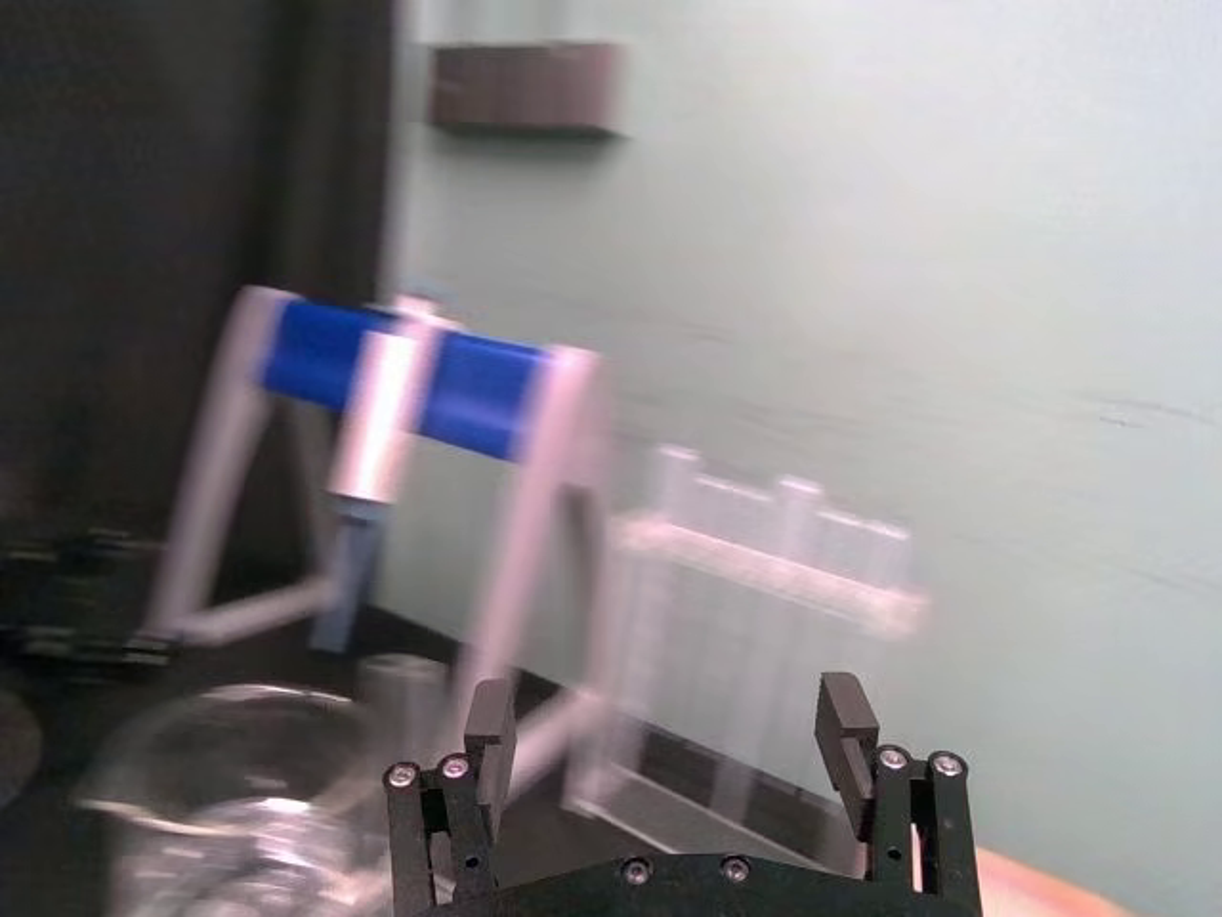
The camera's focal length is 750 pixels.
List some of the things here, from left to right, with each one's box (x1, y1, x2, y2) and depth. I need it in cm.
- white and blue stand: [149, 288, 611, 793]; 50.5 cm
- dark brown box: [430, 42, 622, 138]; 81.2 cm

